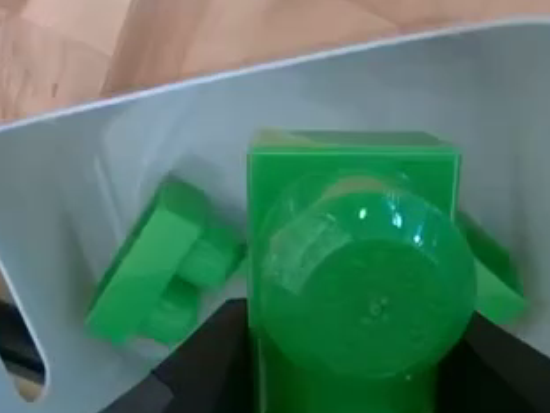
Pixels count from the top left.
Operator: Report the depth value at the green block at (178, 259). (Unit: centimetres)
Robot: 21.7
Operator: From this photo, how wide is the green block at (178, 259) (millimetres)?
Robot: 37
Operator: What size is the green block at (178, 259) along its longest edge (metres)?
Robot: 0.066
